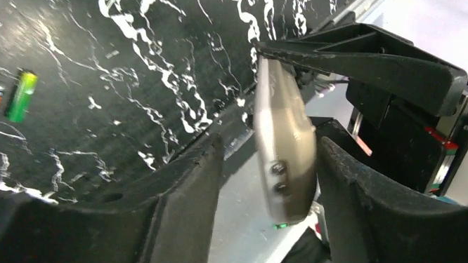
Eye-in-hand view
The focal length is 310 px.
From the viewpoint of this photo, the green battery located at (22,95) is 246 mm away.
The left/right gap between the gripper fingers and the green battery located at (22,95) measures 204 mm to the left.
